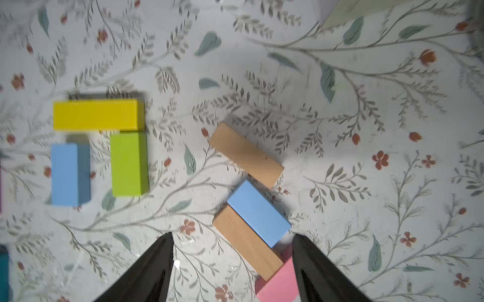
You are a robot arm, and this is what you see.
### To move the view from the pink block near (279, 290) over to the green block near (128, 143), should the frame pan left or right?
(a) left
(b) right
a

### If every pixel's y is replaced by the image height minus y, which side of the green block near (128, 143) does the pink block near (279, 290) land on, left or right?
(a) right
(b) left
a

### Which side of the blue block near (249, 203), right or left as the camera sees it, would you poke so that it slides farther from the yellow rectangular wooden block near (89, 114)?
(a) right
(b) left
b

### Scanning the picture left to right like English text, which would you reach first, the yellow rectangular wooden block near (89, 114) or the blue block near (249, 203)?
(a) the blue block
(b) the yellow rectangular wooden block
b

